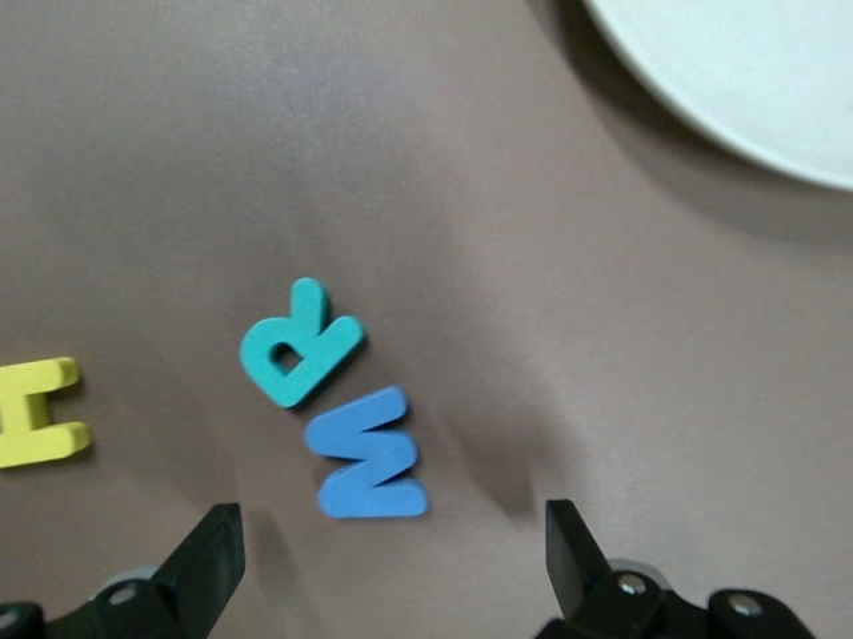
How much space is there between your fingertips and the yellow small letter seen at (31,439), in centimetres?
11.0
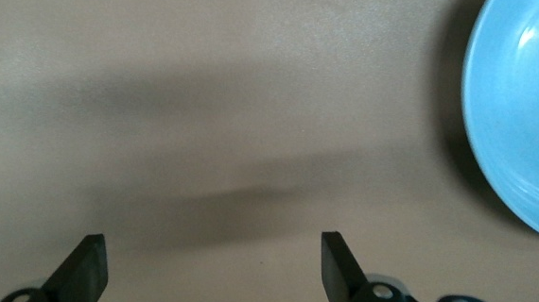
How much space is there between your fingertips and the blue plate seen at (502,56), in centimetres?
18.5
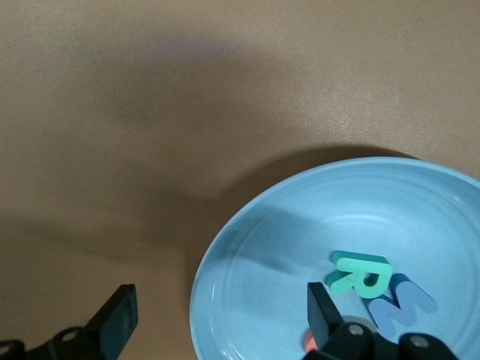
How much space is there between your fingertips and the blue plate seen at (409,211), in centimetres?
11.4
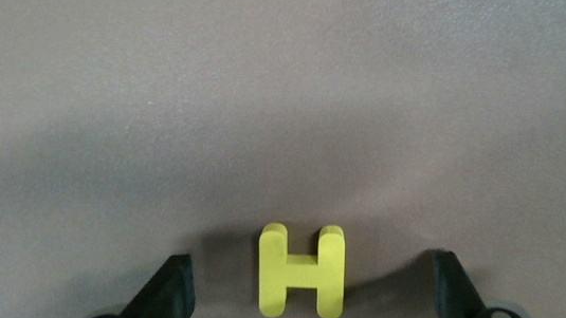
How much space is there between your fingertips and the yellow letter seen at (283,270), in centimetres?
2.7
